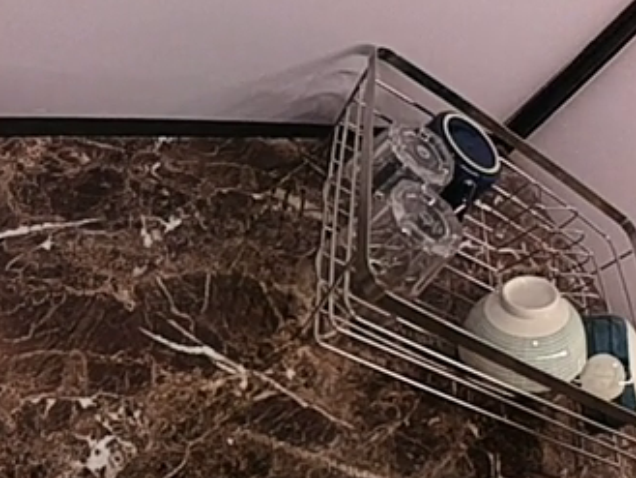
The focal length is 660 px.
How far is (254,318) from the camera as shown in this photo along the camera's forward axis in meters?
0.48

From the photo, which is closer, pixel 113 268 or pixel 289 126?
pixel 113 268

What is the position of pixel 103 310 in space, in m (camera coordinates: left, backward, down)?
(0.139, -0.415, 0.047)

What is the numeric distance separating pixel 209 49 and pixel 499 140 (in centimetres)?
34.3

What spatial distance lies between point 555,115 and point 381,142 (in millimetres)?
529

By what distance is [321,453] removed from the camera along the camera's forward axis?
1.466 ft

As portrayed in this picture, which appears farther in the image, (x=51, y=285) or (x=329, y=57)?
(x=329, y=57)

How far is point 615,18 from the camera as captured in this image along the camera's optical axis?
834 millimetres

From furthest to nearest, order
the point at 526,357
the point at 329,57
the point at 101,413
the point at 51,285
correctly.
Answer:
the point at 329,57 > the point at 526,357 > the point at 51,285 > the point at 101,413

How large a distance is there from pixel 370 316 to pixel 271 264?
9.3 centimetres

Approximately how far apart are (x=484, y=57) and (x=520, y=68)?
103mm

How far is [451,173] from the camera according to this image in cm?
54.8

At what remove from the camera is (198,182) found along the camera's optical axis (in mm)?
533

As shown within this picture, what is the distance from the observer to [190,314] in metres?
0.46

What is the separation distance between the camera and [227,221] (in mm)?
527

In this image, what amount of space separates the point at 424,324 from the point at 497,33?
17.53 inches

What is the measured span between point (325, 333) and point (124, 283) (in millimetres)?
164

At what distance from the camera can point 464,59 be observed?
74.6 cm

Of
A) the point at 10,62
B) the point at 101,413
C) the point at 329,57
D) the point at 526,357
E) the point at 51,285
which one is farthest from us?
the point at 329,57

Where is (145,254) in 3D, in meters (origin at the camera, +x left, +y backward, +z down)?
(0.122, -0.462, 0.011)

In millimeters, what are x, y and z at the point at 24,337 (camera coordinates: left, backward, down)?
(177, -372, 60)

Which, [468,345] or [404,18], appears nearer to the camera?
[468,345]

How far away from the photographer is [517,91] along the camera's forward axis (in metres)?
0.90
